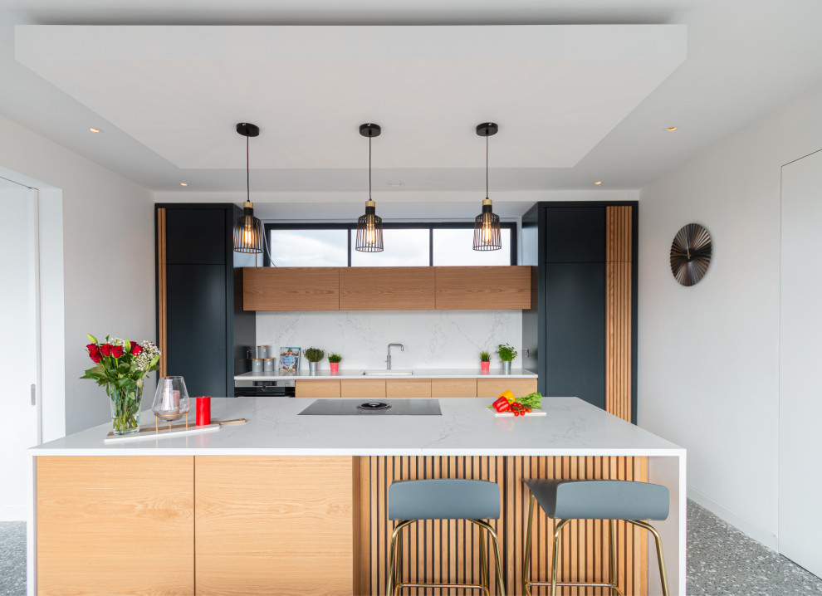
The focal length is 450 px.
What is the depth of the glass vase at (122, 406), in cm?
198.0
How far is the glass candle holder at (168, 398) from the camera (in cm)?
199.2
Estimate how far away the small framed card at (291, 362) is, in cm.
462.1
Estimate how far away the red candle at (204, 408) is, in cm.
211.5
